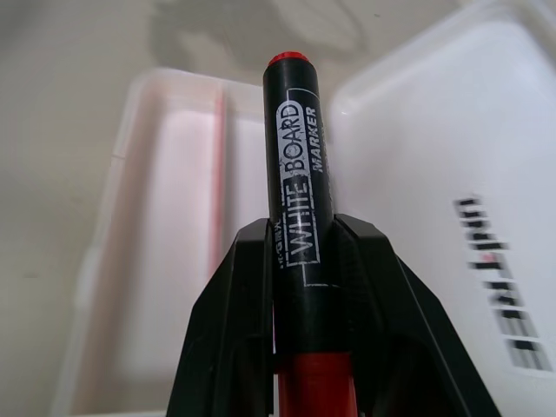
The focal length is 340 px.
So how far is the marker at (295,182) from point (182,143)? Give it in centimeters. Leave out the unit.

8.9

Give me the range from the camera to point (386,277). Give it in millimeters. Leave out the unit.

66

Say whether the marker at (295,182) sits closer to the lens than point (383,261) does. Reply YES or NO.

NO.

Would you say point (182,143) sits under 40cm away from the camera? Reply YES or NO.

YES.

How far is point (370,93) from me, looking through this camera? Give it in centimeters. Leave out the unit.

15.8

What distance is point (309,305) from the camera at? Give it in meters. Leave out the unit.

0.078

